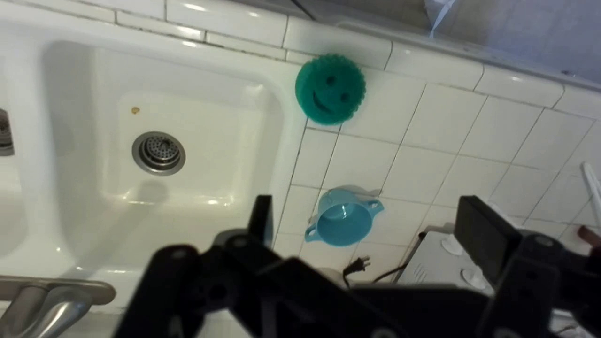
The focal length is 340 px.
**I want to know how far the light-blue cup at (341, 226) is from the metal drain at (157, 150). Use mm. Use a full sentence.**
The direct distance between the light-blue cup at (341, 226) and the metal drain at (157, 150) works out to 434 millimeters.

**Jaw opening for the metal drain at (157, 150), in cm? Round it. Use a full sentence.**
Edge to edge, the metal drain at (157, 150) spans 11 centimeters.

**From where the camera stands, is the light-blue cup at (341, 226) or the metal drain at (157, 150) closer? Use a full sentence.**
In the comparison between the light-blue cup at (341, 226) and the metal drain at (157, 150), the closer to the camera is the light-blue cup.

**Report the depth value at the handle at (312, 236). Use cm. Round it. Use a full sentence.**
Seen from the camera, the handle at (312, 236) lies at a depth of 60 centimeters.

